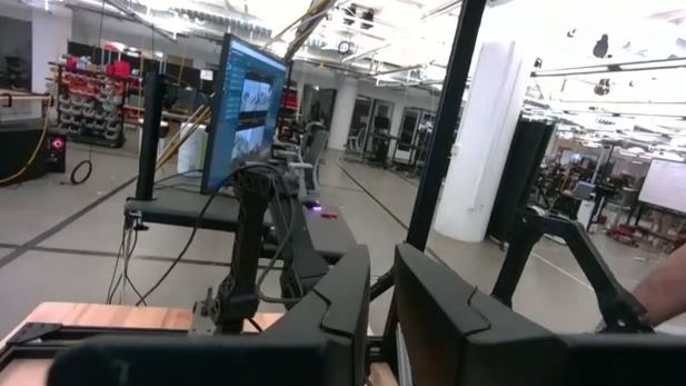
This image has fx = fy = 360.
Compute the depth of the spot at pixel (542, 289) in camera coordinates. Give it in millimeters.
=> 3614 mm.
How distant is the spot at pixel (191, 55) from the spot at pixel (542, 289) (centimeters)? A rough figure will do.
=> 531 cm.
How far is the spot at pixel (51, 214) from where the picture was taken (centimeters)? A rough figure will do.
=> 314 cm.
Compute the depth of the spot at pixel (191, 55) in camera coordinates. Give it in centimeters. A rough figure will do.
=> 511 cm.
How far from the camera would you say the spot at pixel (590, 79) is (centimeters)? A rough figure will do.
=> 478 cm.
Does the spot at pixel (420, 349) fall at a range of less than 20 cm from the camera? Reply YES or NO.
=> YES.
